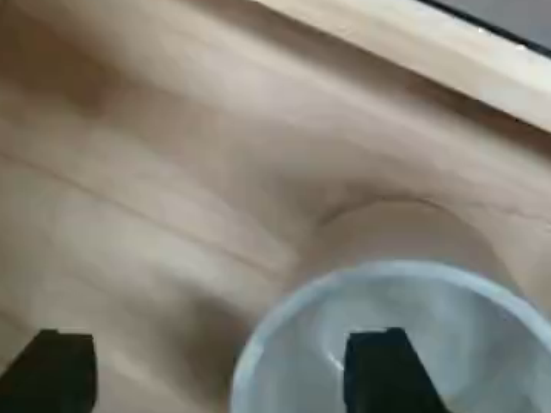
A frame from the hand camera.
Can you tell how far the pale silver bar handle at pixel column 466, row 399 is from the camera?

pale silver bar handle not found

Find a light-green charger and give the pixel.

not in view

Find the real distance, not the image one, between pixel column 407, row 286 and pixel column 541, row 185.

6.2 cm

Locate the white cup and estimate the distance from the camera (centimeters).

column 467, row 326, 22.4 cm

